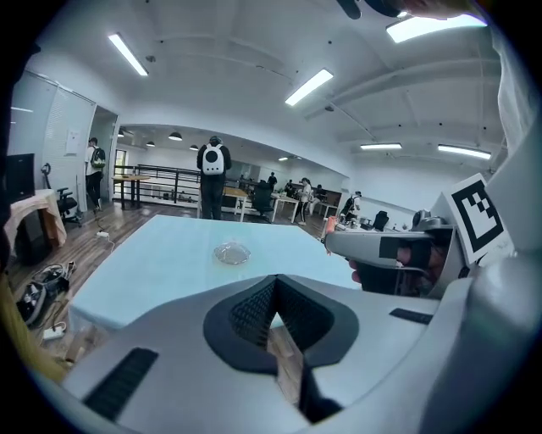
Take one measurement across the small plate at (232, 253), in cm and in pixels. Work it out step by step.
Real size: about 16.0 cm
Opposite edges: (214, 253), (250, 253)
Size in pixels = 250 - 214 = 36 px
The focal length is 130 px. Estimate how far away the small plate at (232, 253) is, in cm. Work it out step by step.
Distance from the camera = focal length * real size / size in pixels = 130 * 16.0 / 36 = 57.8 cm
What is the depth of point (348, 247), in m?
0.113
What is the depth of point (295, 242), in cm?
85.1
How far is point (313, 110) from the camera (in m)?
2.839
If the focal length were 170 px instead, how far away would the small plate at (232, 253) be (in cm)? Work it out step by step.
Distance from the camera = focal length * real size / size in pixels = 170 * 16.0 / 36 = 75.6 cm
